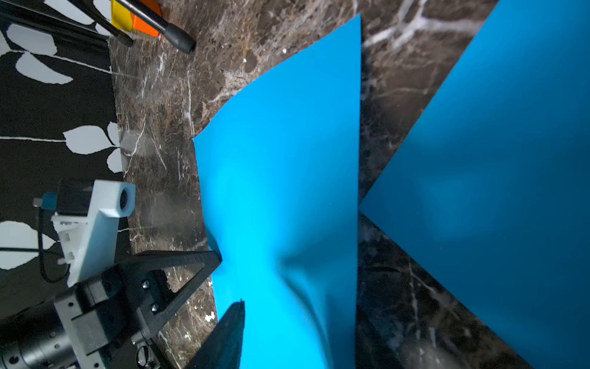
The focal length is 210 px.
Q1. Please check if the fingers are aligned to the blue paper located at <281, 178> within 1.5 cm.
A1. Nope.

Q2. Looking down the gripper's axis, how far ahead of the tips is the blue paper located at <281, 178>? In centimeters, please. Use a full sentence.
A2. The remaining forward travel before the fingers are even with the blue paper located at <281, 178> is 7 cm.

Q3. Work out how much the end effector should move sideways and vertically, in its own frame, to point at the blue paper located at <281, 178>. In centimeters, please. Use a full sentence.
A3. The in-plane displacement from the gripper axis to the blue paper located at <281, 178> amounts to 1 cm left and 3 cm up.

